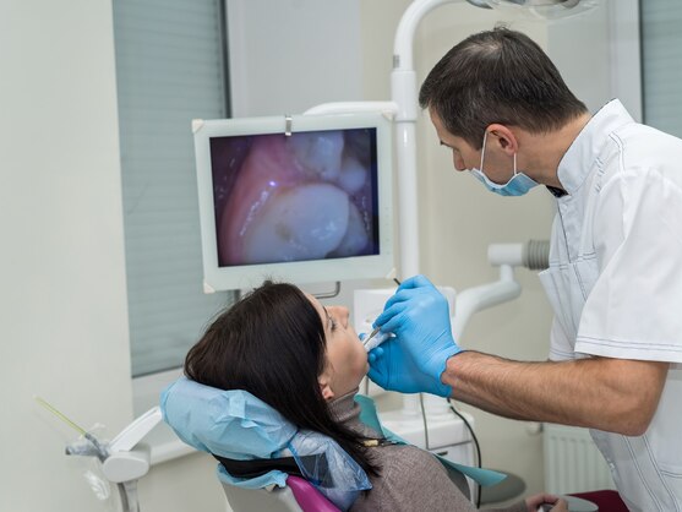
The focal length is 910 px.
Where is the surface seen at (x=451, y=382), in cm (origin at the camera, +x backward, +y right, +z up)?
(-150, 18, -21)

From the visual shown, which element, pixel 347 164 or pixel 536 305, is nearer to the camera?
pixel 347 164

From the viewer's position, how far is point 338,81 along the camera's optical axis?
2850 millimetres

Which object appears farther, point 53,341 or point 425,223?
point 425,223

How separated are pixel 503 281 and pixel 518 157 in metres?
0.98

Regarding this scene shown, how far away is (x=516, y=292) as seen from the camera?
8.21 ft

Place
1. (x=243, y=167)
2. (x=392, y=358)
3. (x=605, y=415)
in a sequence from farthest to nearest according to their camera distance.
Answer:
(x=243, y=167), (x=392, y=358), (x=605, y=415)

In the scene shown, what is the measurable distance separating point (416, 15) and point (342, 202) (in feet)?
1.70

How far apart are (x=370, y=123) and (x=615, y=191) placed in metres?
0.81

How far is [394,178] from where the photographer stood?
2876 mm

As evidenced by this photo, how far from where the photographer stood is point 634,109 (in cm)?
296

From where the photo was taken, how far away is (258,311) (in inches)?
57.8

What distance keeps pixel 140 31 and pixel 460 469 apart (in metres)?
1.72

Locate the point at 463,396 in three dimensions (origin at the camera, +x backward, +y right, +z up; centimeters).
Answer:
(-149, 20, -23)

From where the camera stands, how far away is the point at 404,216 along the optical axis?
2237 millimetres

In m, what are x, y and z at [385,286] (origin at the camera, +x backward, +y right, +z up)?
(-3.03, 0.15, -0.10)

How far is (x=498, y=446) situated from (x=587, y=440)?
408mm

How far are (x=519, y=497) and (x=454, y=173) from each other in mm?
1108

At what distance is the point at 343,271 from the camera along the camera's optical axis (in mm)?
2090

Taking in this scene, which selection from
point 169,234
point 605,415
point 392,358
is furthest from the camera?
point 169,234

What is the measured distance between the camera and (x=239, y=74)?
9.95ft

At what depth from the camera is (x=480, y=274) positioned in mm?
3144

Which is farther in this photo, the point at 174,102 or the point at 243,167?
the point at 174,102
